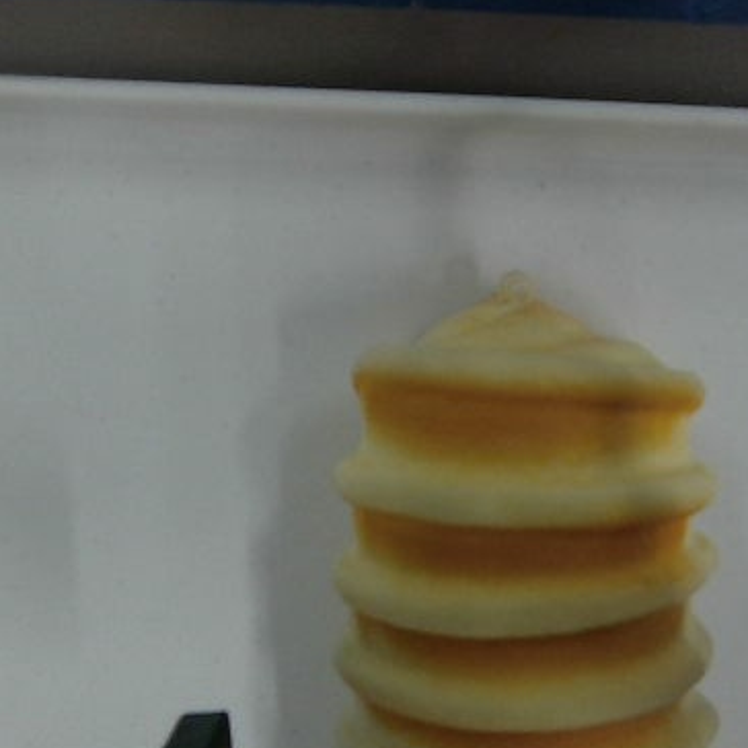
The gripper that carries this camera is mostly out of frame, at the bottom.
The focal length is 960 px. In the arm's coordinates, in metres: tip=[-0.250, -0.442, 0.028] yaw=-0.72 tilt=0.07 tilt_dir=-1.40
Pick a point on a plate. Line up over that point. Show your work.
Plate: pixel (83, 307)
Where the gripper would land: (516, 728)
Gap right in the image ~ -0.075 m
Gap up in the image ~ 0.070 m
Image right, in the arm's axes = (cos(yaw), sin(yaw)) = (cos(-0.72), sin(-0.72)) = (0.752, -0.659)
Image up, in the arm's axes = (-sin(yaw), cos(yaw)) = (0.659, 0.752)
Move = gap right * image right + gap up * image up = -0.075 * (0.752, -0.659) + 0.070 * (0.659, 0.752) = (-0.010, 0.102) m
Goal = tip + move = (-0.250, -0.442) + (-0.010, 0.102) = (-0.260, -0.340) m
Distance to move = sqrt((-0.010)**2 + 0.102**2) = 0.102 m
Lined up before the move (within 0.02 m)? 0.102 >= 0.02, so no
